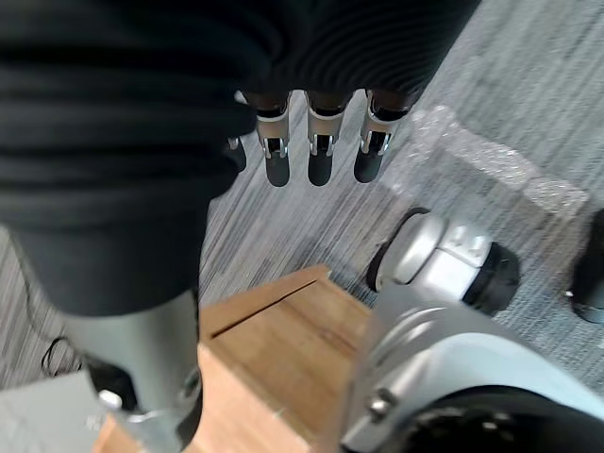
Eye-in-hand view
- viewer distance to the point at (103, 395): 2.7 inches
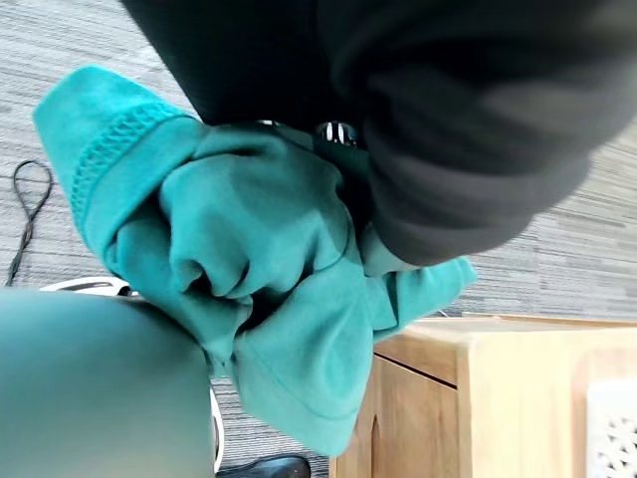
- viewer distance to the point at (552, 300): 36.5 inches
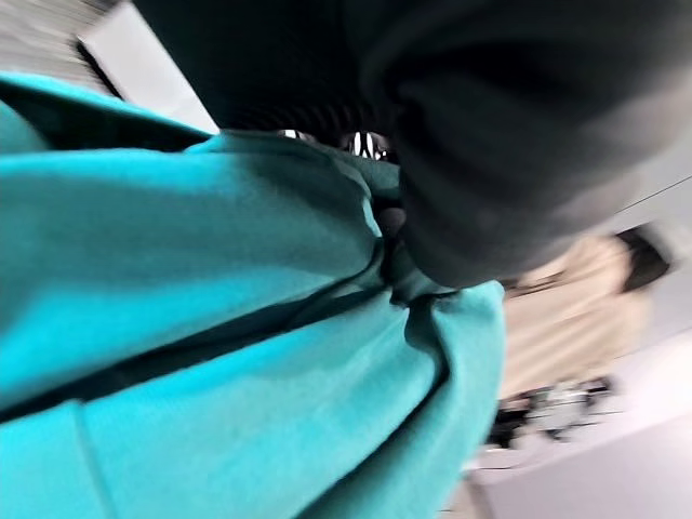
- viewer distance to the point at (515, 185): 2.6 inches
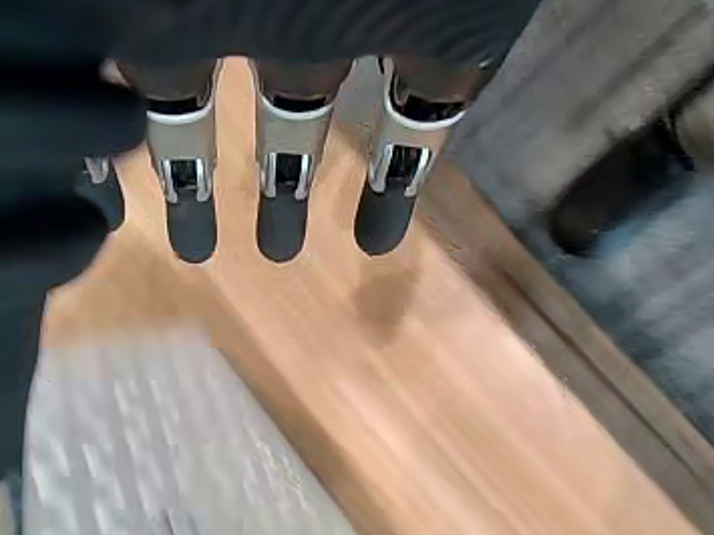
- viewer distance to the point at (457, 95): 5.0 inches
